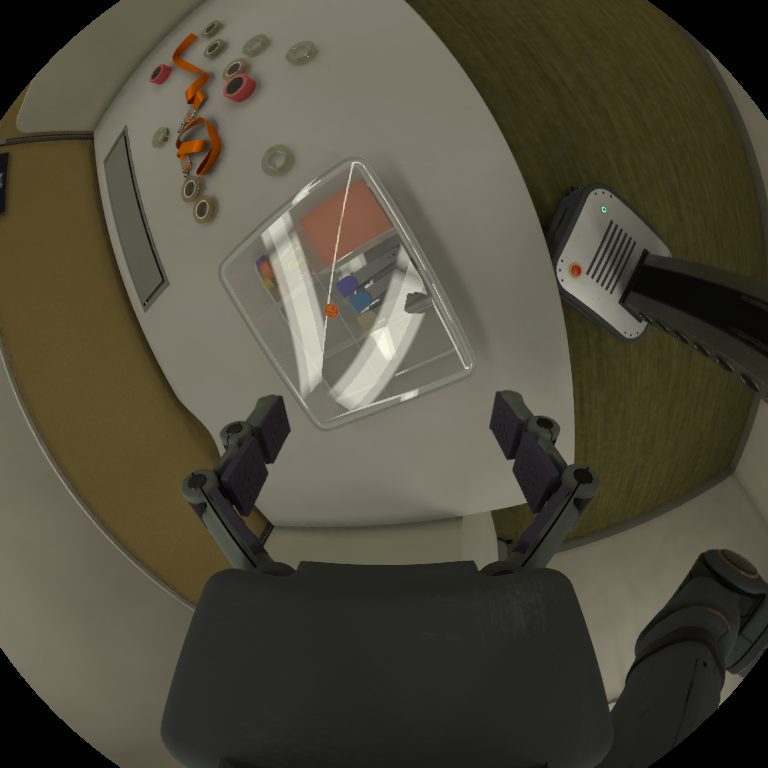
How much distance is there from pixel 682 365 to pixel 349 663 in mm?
1748

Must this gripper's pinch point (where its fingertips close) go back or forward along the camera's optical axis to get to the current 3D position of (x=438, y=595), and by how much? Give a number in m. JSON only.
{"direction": "back", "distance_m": 0.100}

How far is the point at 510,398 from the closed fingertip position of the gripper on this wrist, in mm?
60

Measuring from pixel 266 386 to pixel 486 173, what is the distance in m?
0.425

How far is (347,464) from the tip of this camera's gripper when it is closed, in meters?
0.353

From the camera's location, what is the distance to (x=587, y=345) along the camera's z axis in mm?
963

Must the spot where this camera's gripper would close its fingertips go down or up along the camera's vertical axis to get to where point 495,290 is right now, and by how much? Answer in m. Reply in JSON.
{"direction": "up", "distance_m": 0.121}

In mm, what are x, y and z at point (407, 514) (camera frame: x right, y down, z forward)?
(45, 251, 499)

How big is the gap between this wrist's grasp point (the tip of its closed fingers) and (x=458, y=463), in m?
0.319

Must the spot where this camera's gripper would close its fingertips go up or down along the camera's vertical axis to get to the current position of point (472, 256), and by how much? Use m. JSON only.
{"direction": "up", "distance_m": 0.156}

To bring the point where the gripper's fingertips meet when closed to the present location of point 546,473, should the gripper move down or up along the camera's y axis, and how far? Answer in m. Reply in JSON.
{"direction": "down", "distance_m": 0.017}

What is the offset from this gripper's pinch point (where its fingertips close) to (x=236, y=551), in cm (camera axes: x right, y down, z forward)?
(-4.5, 3.4, -7.7)

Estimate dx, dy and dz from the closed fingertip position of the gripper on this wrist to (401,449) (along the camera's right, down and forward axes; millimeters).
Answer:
(24, 87, 285)

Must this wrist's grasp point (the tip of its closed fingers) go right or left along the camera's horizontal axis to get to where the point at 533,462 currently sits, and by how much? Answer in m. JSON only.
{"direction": "right", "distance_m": 0.054}

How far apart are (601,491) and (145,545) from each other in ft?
6.815

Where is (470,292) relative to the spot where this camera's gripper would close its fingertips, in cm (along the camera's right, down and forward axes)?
(9.7, -11.9, 16.1)

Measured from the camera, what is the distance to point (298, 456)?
48.1cm

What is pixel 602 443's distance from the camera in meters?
1.147

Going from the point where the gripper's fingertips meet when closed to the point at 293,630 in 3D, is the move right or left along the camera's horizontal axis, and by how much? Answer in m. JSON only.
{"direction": "left", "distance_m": 0.018}

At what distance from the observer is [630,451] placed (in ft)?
3.702
